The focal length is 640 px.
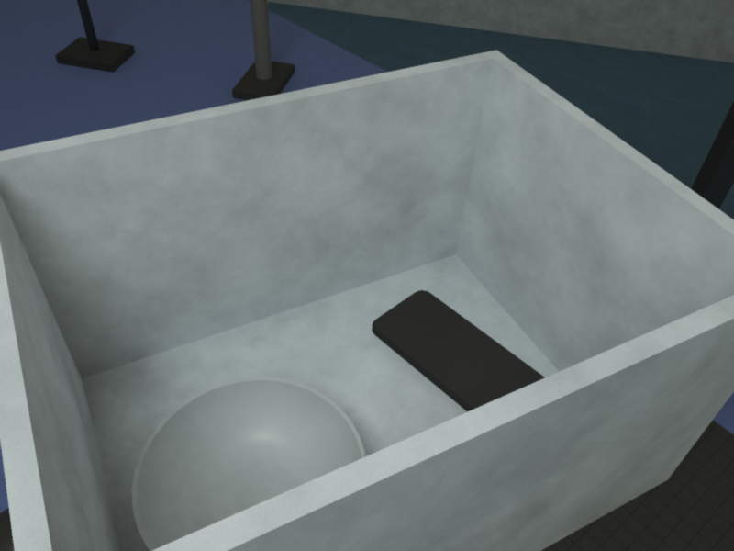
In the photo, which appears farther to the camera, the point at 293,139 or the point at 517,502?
the point at 293,139

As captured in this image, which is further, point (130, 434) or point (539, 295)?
point (539, 295)

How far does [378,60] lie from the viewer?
2581mm

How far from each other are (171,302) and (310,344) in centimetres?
12.7

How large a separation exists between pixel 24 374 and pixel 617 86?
261.5 centimetres

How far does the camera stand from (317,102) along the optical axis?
1.554ft

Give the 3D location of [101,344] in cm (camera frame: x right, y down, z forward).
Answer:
(-21.8, 5.7, 52.8)

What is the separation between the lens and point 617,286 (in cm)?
47.3

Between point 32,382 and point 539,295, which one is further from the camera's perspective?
point 539,295

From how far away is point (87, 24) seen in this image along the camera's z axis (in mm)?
917

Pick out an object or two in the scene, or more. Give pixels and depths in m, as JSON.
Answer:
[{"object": "bowl", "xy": [236, 454], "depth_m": 0.494}, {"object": "phone", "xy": [451, 351], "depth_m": 0.572}]

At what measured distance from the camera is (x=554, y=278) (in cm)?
53.8

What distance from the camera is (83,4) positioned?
897mm

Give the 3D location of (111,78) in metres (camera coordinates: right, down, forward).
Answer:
(-0.366, -0.282, 0.920)

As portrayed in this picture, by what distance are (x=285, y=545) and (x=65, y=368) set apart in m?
0.272

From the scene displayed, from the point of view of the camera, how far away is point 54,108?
855 millimetres

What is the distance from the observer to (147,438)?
1.658 ft

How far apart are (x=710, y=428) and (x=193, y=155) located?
0.471 m
